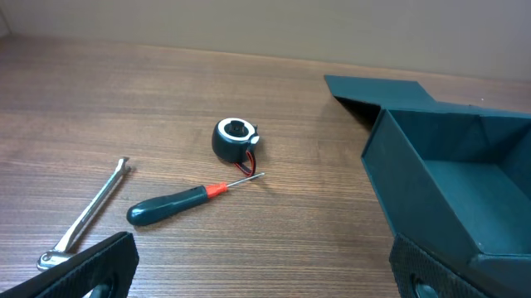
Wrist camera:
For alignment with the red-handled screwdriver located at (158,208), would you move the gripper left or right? Left for the red-handled screwdriver located at (158,208).
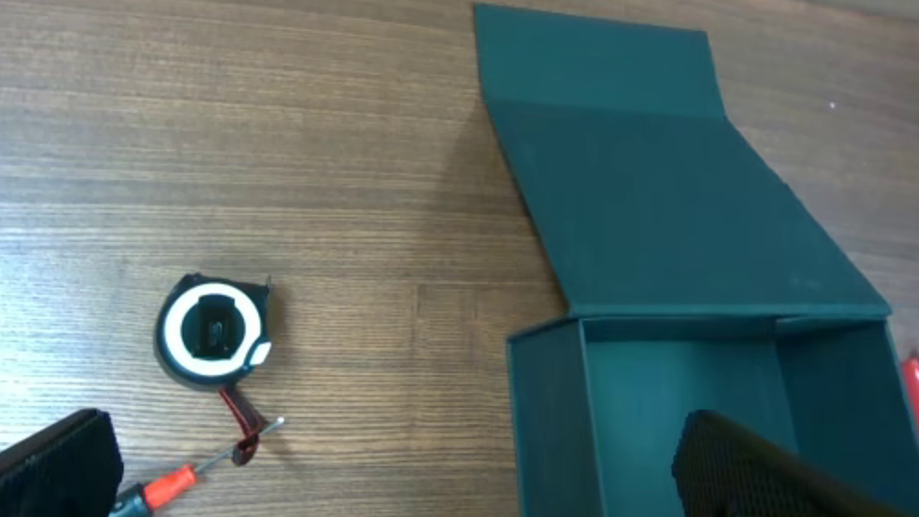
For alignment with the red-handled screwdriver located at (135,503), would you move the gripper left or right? Left for the red-handled screwdriver located at (135,503).
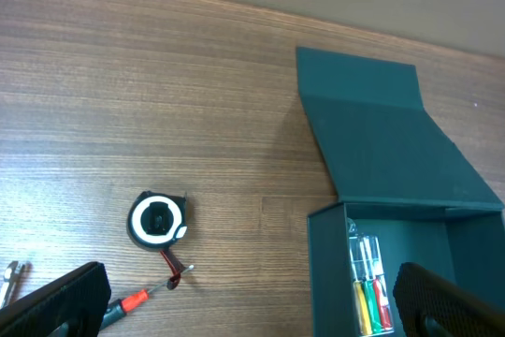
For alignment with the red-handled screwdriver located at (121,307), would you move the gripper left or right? Left for the red-handled screwdriver located at (121,307).
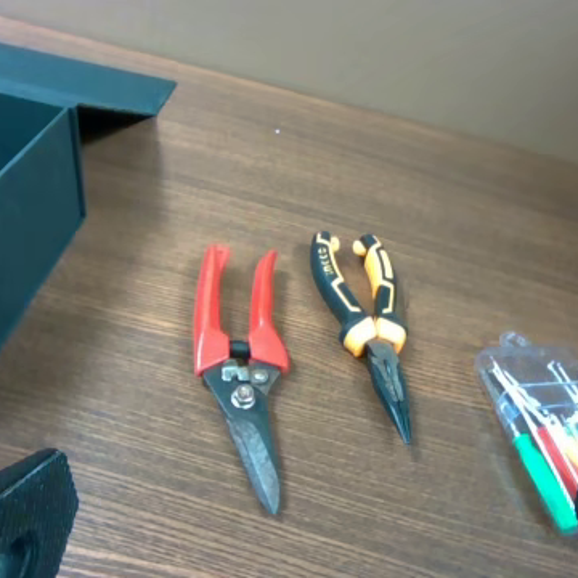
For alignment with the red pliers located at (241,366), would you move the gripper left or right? Left for the red pliers located at (241,366).
